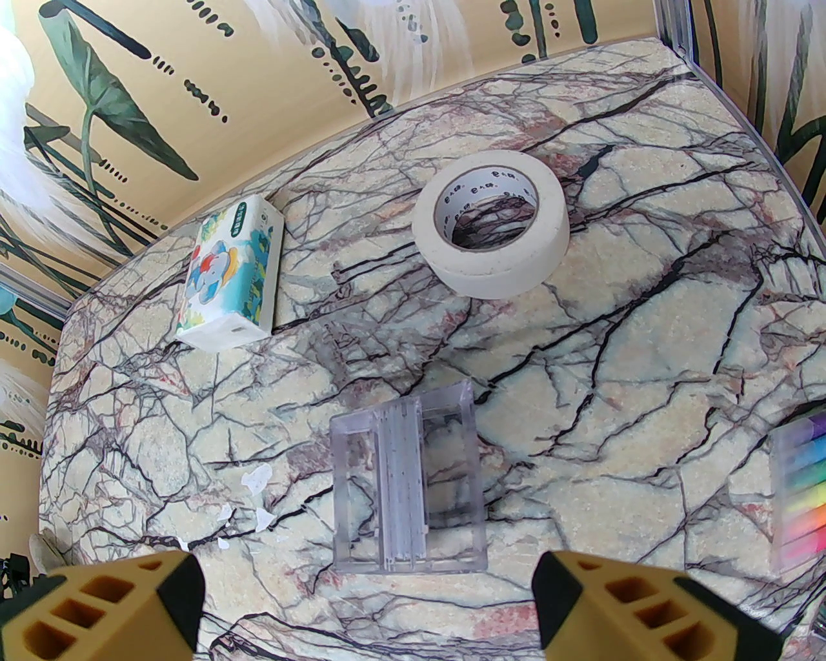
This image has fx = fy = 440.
Is it the white tape roll or the multicoloured pack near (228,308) that's closer to the gripper fingers?
1: the multicoloured pack
2: the white tape roll
2
